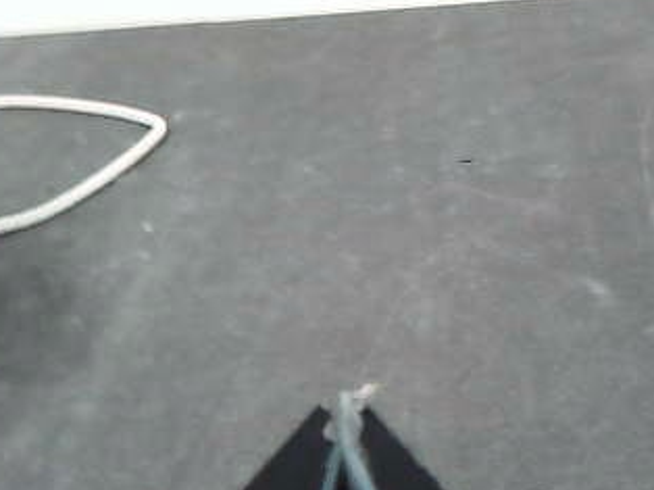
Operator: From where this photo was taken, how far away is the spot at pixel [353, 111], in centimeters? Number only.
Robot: 56.9
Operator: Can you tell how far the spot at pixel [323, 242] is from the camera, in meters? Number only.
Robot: 0.435
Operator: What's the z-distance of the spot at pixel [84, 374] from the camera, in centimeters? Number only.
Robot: 36.6
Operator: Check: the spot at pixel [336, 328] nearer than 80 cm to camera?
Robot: Yes
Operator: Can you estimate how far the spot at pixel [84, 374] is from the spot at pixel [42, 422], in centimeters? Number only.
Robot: 2.7
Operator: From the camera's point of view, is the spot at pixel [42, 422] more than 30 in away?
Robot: No
